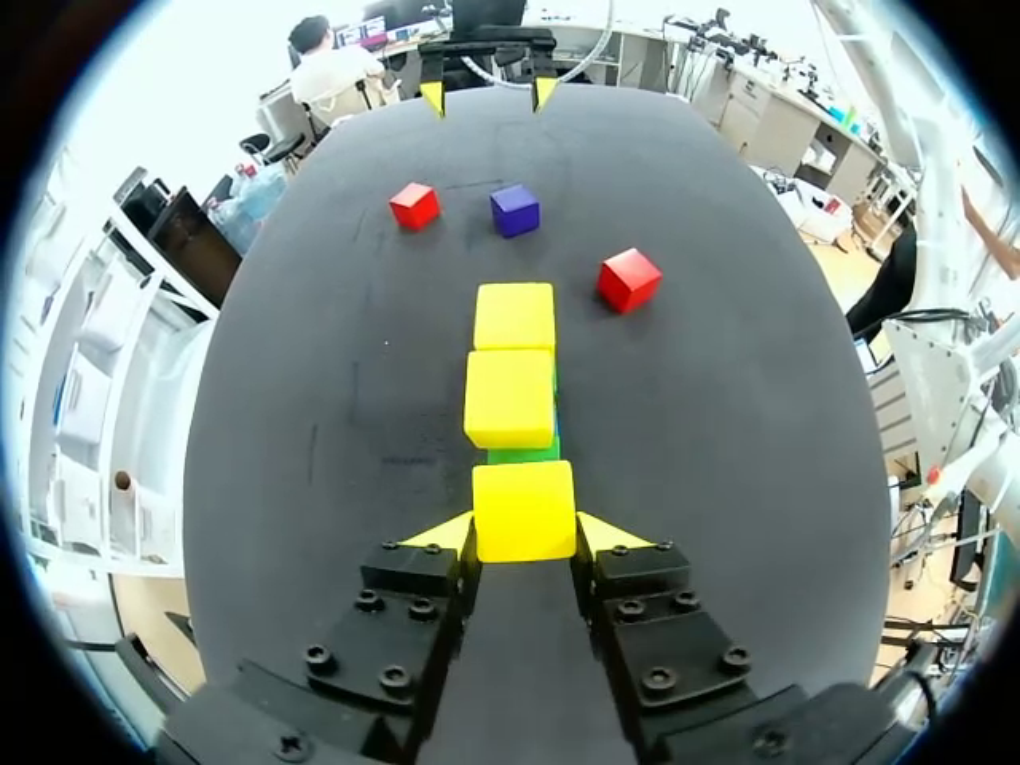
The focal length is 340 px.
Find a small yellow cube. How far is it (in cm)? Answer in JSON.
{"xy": [515, 317], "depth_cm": 13.0}
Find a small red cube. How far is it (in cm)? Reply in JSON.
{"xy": [628, 278], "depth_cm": 21.1}
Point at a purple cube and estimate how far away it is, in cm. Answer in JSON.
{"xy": [515, 206], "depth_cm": 23.8}
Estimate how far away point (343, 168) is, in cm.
33.9
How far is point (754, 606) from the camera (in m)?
0.15
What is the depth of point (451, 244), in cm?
26.4
